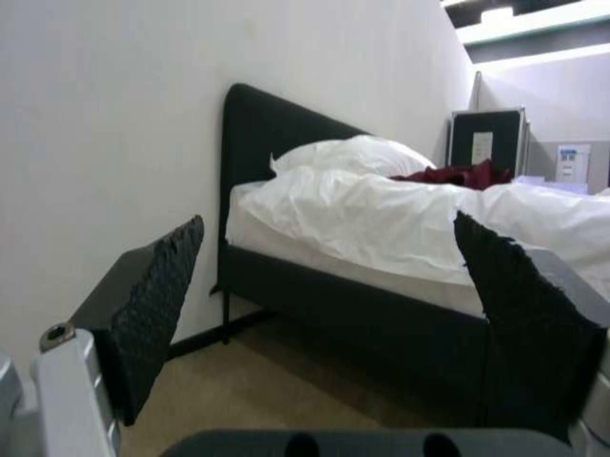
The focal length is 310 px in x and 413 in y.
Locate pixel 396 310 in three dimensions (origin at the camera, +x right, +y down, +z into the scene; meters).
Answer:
(0.246, 0.166, 0.842)

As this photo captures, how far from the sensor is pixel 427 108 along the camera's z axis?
10.880 ft

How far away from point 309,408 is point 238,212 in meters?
0.607

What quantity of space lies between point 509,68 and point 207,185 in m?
5.278

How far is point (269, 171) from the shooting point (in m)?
1.445

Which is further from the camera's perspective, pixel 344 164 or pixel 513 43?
pixel 513 43

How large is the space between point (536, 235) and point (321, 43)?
1.419m

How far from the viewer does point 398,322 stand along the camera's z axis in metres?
0.842

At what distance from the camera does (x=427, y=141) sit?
3.422 metres

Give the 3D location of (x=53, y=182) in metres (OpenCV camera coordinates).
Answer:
(-0.710, -0.098, 0.869)

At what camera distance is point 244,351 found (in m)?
1.297

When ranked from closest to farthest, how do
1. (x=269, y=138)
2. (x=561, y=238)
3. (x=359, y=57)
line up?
(x=561, y=238) < (x=269, y=138) < (x=359, y=57)

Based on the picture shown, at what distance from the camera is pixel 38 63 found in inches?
32.19

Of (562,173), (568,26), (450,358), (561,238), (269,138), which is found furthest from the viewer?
(568,26)

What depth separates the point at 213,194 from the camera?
4.235 feet

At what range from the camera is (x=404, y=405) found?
1028 mm

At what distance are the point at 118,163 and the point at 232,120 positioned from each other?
454mm

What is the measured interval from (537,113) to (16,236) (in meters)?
5.674

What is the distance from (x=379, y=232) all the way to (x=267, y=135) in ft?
2.460

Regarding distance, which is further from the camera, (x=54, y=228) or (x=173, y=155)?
(x=173, y=155)

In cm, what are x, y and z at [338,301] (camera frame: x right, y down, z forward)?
(10.4, 17.0, 96.3)

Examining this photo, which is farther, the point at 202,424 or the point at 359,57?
the point at 359,57

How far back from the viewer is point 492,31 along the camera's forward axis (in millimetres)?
5026
